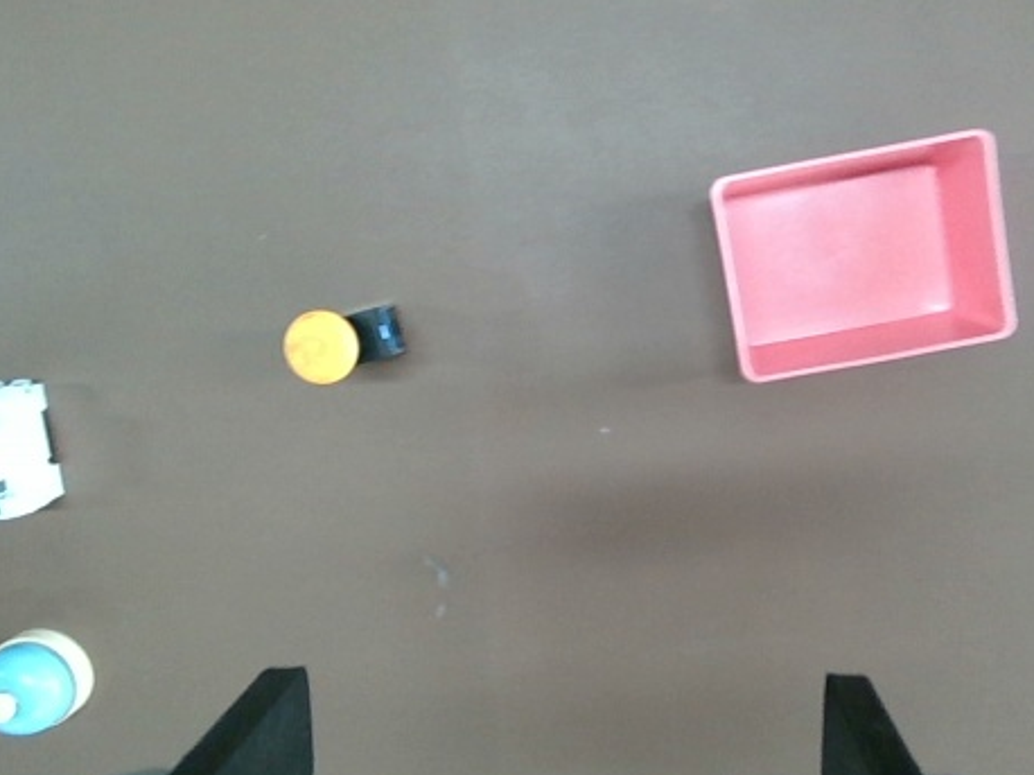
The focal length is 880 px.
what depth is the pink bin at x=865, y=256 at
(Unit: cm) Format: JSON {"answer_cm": 51.8}
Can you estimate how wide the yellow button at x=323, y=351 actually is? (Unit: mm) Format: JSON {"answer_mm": 41}
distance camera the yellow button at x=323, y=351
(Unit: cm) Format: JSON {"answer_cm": 46.1}
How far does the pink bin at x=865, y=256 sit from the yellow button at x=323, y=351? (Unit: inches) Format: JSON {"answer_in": 12.3}
